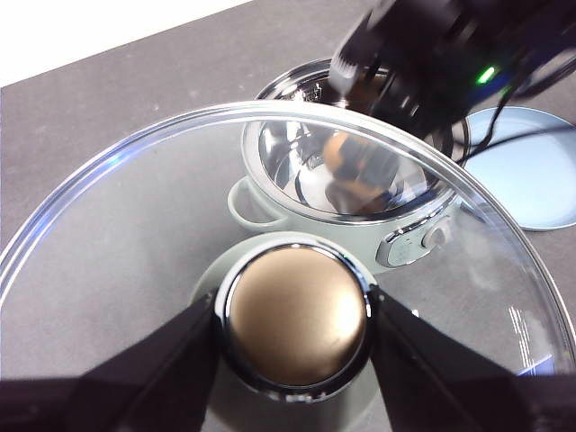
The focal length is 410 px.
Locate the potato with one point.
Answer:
(337, 153)

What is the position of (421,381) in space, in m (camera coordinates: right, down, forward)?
(0.027, 0.035, 0.087)

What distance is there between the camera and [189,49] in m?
0.759

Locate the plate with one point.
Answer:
(531, 180)

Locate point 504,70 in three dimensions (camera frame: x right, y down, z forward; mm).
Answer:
(135, -94, 264)

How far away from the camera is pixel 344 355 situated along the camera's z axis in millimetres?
104

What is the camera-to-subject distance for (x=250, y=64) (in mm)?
720

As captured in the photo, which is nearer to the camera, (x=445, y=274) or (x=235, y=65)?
(x=445, y=274)

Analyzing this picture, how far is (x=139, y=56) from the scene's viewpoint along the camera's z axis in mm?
763

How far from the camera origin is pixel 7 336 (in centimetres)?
48.6

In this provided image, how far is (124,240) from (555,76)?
50.6 cm

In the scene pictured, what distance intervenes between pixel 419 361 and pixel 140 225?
1.719ft

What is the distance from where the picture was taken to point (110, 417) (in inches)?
2.53

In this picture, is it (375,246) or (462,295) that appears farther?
(462,295)

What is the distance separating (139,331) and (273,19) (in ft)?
2.015

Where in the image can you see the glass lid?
[135,207]

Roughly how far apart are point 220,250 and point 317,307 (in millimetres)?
428

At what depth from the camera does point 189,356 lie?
0.096 meters

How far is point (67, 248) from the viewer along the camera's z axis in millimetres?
546

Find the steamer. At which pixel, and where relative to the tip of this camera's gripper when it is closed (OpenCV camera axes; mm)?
(409, 238), offset (112, -5, 264)

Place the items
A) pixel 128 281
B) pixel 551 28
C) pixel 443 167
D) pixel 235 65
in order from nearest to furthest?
pixel 443 167
pixel 551 28
pixel 128 281
pixel 235 65
